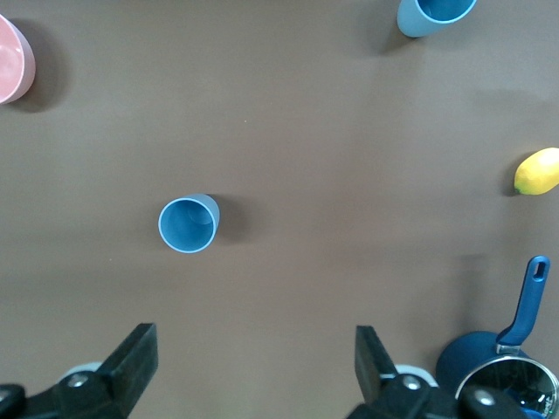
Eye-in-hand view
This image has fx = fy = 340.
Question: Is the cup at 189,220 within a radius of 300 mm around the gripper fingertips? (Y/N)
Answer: N

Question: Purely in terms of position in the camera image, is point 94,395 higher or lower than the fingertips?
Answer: lower

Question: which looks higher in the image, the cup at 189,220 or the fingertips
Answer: the cup at 189,220

